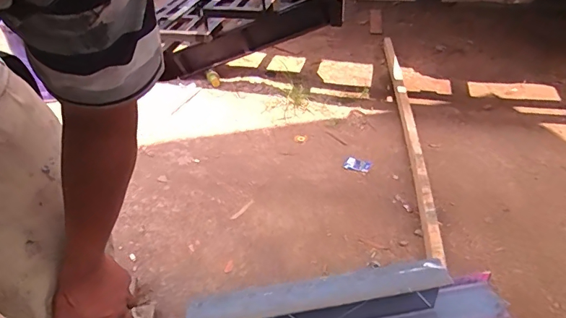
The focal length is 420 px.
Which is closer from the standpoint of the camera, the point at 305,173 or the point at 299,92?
the point at 305,173

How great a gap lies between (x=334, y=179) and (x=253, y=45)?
102.8cm

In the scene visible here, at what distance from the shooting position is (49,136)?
0.545 metres

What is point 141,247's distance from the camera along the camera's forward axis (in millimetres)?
1348

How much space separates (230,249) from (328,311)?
0.448 metres

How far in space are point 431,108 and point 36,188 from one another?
1849mm

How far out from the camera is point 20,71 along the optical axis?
1.810 feet

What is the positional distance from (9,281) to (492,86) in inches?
87.87

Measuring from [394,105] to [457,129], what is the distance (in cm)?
31.0

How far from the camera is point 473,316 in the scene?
104.7cm

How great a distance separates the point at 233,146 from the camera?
180.7cm

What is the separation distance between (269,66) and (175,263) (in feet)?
4.966

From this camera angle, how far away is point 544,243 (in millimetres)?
1337

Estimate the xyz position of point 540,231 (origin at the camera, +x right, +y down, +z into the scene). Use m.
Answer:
(0.835, 0.235, 1.371)

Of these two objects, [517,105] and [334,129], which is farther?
[517,105]

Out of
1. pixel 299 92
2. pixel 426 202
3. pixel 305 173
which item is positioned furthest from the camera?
pixel 299 92

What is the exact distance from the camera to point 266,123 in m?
2.029

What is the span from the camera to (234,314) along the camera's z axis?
0.866m

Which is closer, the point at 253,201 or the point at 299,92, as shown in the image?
the point at 253,201

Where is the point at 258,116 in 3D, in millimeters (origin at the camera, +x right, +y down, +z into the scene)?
(-120, -204, 2038)

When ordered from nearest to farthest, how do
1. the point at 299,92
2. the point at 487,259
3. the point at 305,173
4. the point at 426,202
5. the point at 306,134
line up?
the point at 487,259 < the point at 426,202 < the point at 305,173 < the point at 306,134 < the point at 299,92

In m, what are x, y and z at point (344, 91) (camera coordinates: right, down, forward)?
(0.308, -0.340, 2.131)

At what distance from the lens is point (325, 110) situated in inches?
79.82
